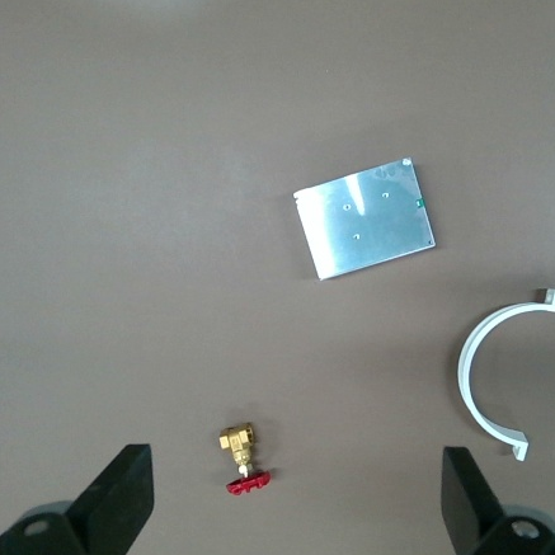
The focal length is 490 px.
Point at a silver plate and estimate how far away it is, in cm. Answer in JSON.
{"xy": [365, 219], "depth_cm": 52.6}
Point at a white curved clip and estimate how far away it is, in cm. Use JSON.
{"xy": [511, 437], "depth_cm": 55.5}
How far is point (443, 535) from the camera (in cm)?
59.6
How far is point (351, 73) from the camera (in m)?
0.550
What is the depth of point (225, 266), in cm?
57.6
